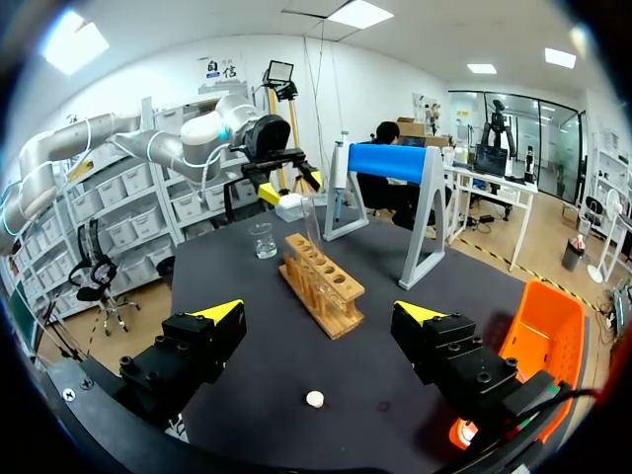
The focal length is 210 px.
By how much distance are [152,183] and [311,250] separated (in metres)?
1.892

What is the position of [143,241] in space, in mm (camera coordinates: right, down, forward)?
(-1678, 103, 1453)

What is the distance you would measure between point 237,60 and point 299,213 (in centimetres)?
238.5

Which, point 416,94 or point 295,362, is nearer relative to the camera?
point 295,362

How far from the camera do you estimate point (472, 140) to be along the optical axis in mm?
3770

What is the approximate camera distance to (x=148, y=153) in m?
0.434

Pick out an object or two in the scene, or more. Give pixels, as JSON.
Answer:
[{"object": "rack", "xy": [321, 281]}]

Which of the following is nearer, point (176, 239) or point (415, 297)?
point (415, 297)

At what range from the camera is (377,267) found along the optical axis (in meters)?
0.472

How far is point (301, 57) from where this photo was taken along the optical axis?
2.111m

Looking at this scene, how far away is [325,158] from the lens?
284.1 cm

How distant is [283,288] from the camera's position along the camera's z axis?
0.444m

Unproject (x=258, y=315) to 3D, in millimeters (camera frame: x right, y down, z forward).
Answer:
(-123, 169, 379)

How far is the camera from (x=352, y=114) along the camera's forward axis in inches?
111.21

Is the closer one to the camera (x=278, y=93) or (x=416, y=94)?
(x=278, y=93)

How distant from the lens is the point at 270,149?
375mm

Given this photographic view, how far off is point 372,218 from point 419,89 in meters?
4.509

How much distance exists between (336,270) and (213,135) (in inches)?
15.71
